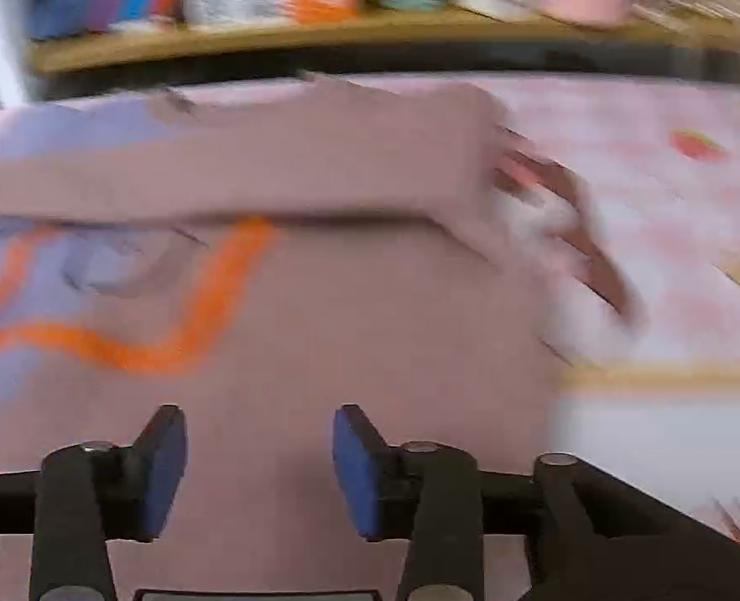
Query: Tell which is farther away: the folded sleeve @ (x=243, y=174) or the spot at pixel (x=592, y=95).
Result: The spot at pixel (x=592, y=95).
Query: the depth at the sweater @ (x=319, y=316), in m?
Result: Depth: 0.247 m.
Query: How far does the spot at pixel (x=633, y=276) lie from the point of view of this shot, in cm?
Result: Approximately 26.3 cm.
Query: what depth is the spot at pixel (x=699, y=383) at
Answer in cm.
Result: That's 21.1 cm.
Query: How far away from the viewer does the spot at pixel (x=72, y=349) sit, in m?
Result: 0.226 m.
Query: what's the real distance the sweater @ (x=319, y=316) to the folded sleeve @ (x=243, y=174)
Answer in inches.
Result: Straight line: 4.9 in.
